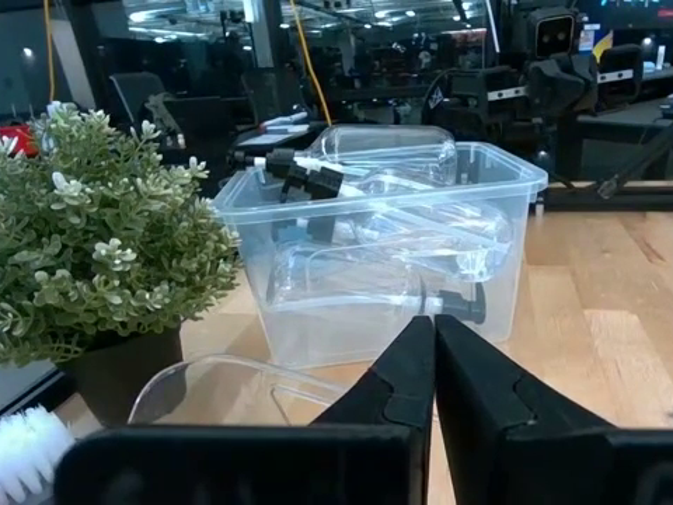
**Operator check: the potted plant at (87,247) left or right of TCP? Use a full sentence.**
In this image, the potted plant at (87,247) sits on the gripper's left.

**Which direction and how far sideways to align the fingertips with the bin at (375,257)? Measure in cm. Use a full sentence.**
The off-center distance of the bin at (375,257) from the gripper centerline is 2.5 cm left.

**how far forward along the tool axis is the potted plant at (87,247) relative to the finger tips
Measure in cm. Use a full sentence.**
Along the gripper's pointing direction, the potted plant at (87,247) lies ahead of the fingertips by 15.2 cm.

**What's the depth of the bin at (375,257) in this frame? Measure in cm. Use a full sentence.**
Measured from the camera, the bin at (375,257) is 36.5 cm away.

